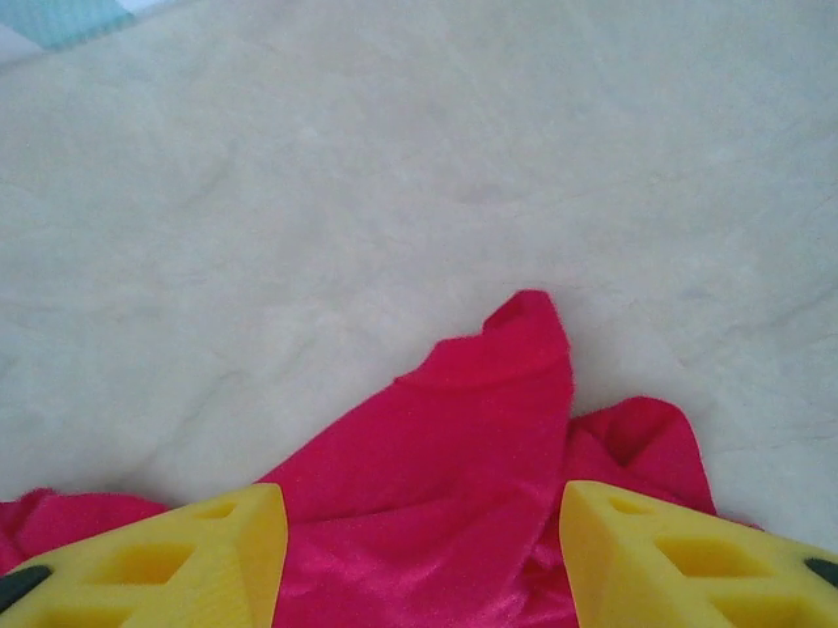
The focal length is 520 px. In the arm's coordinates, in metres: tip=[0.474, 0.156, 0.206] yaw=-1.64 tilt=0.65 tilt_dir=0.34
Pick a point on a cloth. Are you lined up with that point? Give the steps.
Cloth: pixel (423, 500)
Where the gripper would land, going straight down: (519, 428)
Error right in the image ≈ -0.049 m
Error up in the image ≈ -0.039 m
Image right, in the arm's axes = (cos(yaw), sin(yaw)) = (cos(-1.64), sin(-1.64)) = (-0.069, -0.998)
Image up, in the arm's axes = (-sin(yaw), cos(yaw)) = (0.998, -0.069)
Move = error right × image right + error up × image up = -0.049 × (-0.069, -0.998) + (-0.039) × (0.998, -0.069) = (-0.036, 0.052) m
Goal = tip + move = (0.474, 0.156) + (-0.036, 0.052) = (0.438, 0.208) m
Distance to move = √((-0.036)² + 0.052²) = 0.063 m
Lined up (within 0.02 m)? 0.063 ≥ 0.02, so no
